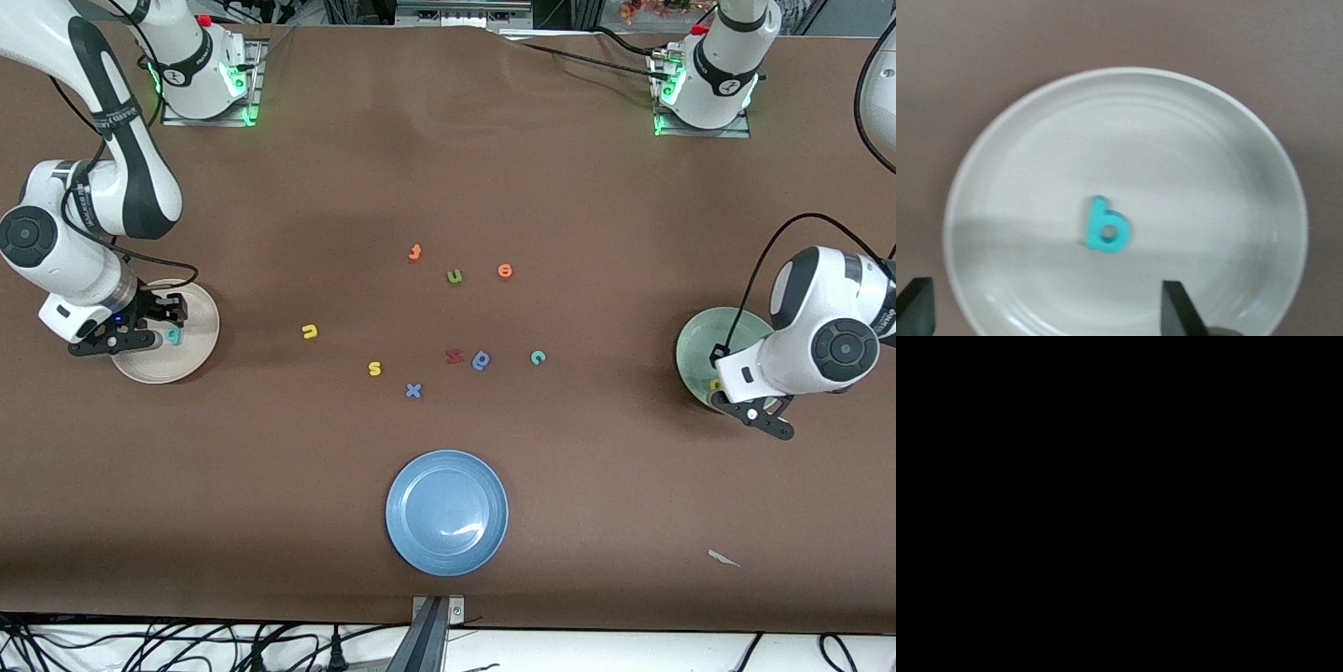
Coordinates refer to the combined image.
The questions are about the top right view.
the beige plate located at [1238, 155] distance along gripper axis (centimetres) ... 6.0
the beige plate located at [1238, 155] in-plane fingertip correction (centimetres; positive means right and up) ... +10.1, +4.8
